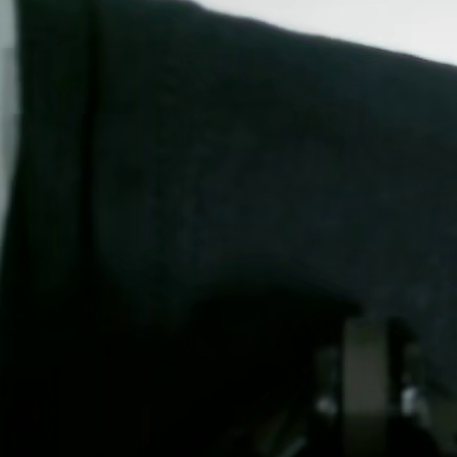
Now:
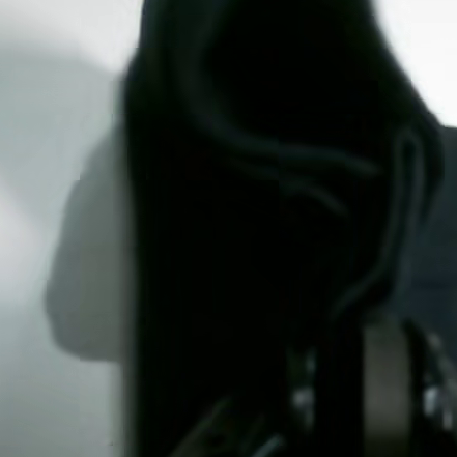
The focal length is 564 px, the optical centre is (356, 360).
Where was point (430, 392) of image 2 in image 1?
on the gripper
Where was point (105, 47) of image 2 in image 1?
out of view
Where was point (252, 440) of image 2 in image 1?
on the gripper
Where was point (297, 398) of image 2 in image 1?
on the gripper
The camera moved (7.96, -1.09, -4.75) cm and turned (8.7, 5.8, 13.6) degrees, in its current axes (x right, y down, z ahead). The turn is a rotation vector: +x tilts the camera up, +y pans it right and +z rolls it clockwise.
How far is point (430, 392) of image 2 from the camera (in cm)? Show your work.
Match in image 1: it moves with the camera, so can't triangulate
Depth ≈ 9.5 cm
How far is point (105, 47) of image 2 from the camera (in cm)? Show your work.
Match in image 1: out of view, so can't triangulate
Depth ≈ 17.6 cm
